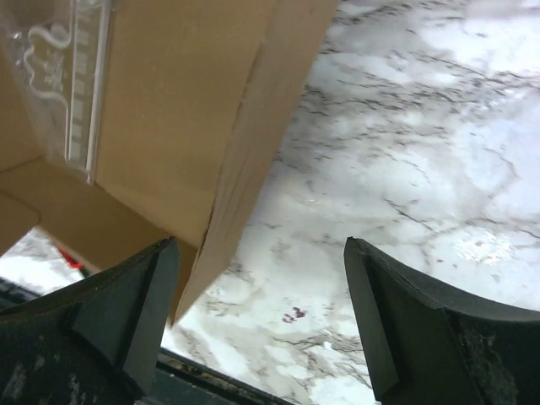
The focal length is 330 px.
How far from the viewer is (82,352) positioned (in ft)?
0.253

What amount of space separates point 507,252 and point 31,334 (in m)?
0.225

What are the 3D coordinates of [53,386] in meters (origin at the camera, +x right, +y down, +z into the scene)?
(-0.045, 0.037, 0.068)

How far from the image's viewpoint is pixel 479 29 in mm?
165

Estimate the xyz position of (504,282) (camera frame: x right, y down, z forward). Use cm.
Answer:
(14.0, 4.7, 19.7)

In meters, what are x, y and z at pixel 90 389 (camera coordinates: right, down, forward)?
(-0.045, 0.046, 0.081)

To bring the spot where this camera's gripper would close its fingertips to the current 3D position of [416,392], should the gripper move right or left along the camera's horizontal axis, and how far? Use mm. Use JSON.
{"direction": "right", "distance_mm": 40}

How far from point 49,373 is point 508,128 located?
215 millimetres

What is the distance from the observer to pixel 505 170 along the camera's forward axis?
0.180 metres

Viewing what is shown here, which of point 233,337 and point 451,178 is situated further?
point 233,337

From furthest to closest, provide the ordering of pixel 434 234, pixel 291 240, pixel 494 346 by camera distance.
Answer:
pixel 291 240 > pixel 434 234 > pixel 494 346

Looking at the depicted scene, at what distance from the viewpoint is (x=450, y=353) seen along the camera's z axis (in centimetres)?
6.1

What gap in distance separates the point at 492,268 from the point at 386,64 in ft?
0.448

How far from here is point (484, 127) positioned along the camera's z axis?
17.7 centimetres

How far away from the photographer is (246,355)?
28.4 cm

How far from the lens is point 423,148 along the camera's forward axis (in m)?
0.190

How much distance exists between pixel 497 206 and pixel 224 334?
22.6 centimetres

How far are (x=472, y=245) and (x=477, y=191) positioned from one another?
1.32 inches

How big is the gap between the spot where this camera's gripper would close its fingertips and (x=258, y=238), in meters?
0.096

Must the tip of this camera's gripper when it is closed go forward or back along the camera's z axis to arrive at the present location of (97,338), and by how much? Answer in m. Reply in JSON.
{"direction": "back", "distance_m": 0.066}

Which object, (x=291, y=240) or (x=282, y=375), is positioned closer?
(x=291, y=240)

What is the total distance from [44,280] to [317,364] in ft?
0.970

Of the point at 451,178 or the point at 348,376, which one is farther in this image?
the point at 348,376

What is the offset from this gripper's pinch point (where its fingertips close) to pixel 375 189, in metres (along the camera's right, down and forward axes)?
(0.070, -0.029, 0.057)

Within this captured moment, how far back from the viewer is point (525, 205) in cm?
18.2

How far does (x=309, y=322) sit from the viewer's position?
252 mm

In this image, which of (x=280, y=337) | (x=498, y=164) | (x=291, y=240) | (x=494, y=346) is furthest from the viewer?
(x=280, y=337)
